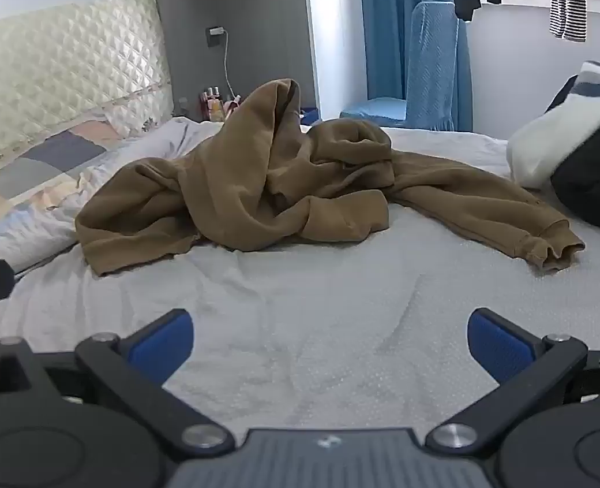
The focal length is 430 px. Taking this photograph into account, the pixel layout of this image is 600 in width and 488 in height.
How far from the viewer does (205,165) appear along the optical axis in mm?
732

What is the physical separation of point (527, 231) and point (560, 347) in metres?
0.54

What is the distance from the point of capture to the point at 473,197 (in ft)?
2.01

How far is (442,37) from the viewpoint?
1706 mm

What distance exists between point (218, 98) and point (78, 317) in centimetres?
149.3

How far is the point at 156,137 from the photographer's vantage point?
110.5cm

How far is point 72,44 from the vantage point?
1143 millimetres

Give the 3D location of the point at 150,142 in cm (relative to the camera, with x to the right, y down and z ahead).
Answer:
(-39.8, -26.1, 106.6)

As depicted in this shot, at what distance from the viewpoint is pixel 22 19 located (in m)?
0.96

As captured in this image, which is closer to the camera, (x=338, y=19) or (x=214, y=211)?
(x=214, y=211)

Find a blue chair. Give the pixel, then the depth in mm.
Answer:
(417, 84), 1737 mm

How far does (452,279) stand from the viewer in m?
0.53

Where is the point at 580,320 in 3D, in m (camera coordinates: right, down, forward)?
(0.320, 0.093, 0.413)

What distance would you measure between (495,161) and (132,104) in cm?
123.0

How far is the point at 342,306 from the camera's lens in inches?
20.55

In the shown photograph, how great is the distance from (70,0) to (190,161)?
3.281 ft

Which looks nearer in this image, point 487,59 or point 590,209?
point 590,209
